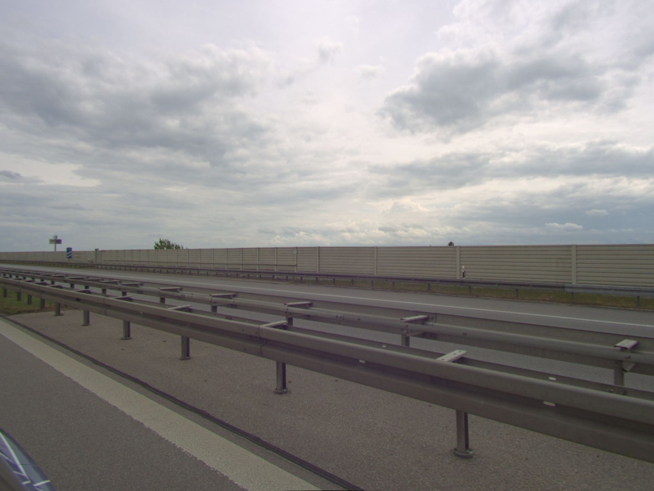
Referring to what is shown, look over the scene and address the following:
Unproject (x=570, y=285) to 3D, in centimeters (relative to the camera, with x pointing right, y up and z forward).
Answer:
(895, -143, 1490)

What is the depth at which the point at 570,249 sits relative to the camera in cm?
1664

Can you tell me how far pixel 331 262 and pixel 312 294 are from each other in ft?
22.6

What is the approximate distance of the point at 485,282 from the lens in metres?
17.0

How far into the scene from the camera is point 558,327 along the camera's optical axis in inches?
359

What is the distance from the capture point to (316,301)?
1443cm

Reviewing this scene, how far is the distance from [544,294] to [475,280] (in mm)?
3238

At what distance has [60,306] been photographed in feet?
36.2

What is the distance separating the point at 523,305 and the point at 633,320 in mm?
3785

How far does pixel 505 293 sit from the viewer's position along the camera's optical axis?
17.5 metres

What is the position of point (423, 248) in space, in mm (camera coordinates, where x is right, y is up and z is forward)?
(5038, -143, 21182)

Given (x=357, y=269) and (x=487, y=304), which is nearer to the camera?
(x=487, y=304)

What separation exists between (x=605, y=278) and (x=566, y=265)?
1414mm

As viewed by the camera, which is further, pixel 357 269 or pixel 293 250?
pixel 293 250

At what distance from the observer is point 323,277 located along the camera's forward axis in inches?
919

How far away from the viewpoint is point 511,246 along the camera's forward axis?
1822cm

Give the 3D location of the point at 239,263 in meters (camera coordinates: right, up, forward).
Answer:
(-6.59, -1.30, 30.99)

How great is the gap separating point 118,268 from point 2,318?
121ft

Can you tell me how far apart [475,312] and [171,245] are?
144 feet

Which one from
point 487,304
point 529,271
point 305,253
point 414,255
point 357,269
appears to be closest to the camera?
point 487,304

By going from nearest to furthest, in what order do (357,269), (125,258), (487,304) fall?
(487,304)
(357,269)
(125,258)

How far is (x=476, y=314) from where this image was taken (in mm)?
11154

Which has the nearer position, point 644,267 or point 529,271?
point 644,267
